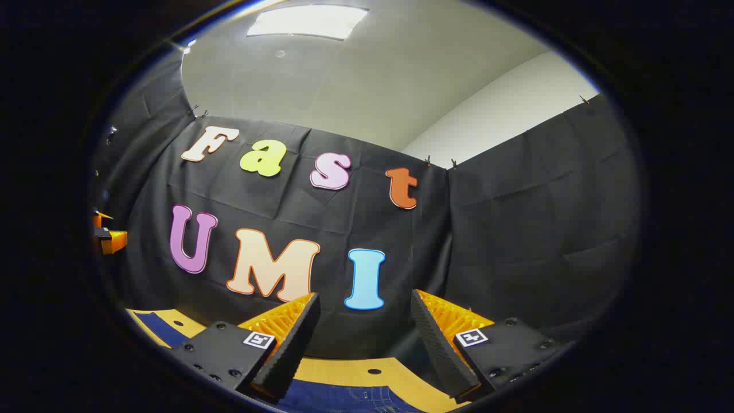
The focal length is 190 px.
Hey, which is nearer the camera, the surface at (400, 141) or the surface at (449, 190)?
Between the surface at (400, 141) and the surface at (449, 190), the one closer to the camera is the surface at (449, 190).
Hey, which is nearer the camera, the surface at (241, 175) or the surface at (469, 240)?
Between the surface at (241, 175) and the surface at (469, 240), the one closer to the camera is the surface at (241, 175).
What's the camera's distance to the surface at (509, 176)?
In this image, the depth of the surface at (509, 176) is roughly 75.9 centimetres.
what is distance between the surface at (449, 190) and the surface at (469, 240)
From the surface at (449, 190) to the surface at (469, 240) it is 43.4 centimetres.
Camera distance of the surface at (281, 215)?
The surface at (281, 215) appears at a camera distance of 72.7 centimetres.
